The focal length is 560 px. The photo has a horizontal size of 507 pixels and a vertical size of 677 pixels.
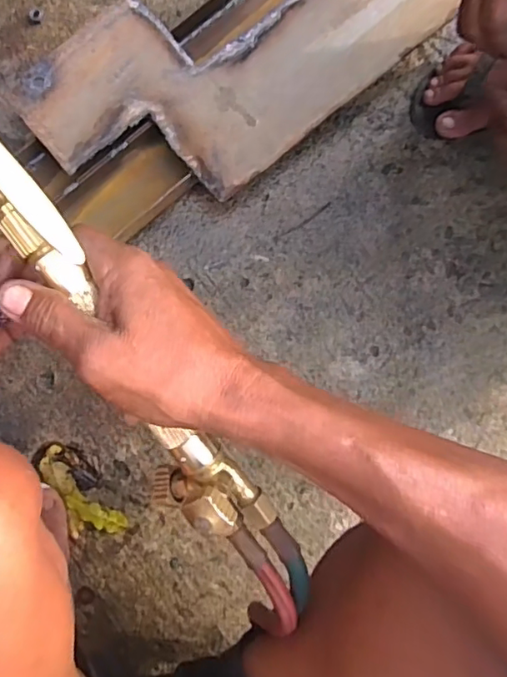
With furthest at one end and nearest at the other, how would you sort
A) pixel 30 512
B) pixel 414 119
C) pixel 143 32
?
pixel 414 119 > pixel 143 32 > pixel 30 512

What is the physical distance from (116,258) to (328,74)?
0.432 meters

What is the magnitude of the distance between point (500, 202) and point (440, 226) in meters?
0.074

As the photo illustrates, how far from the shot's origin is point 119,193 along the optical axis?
617mm

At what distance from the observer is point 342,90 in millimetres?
602

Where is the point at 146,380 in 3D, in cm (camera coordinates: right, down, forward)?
(-5.2, 1.9, 26.1)

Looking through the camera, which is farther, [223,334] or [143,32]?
[143,32]

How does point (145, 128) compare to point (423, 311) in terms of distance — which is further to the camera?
point (423, 311)

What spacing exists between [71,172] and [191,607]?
484mm

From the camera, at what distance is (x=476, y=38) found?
48.4cm

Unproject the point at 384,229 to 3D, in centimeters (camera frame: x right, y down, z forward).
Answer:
(14.1, -12.6, 64.8)

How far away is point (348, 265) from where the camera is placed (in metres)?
0.643

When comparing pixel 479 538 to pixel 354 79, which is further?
pixel 354 79

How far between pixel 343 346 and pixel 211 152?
10.08 inches

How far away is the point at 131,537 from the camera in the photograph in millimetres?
608

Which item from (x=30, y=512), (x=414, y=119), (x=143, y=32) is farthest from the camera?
(x=414, y=119)

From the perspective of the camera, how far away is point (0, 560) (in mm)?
237

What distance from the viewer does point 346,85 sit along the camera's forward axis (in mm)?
603

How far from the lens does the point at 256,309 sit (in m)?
0.630

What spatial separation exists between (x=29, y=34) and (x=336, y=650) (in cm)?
69.8

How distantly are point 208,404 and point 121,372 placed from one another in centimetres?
4.4

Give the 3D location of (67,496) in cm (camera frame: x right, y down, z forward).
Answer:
(-20.2, 16.6, 59.0)

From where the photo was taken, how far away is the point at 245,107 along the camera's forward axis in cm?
59.2
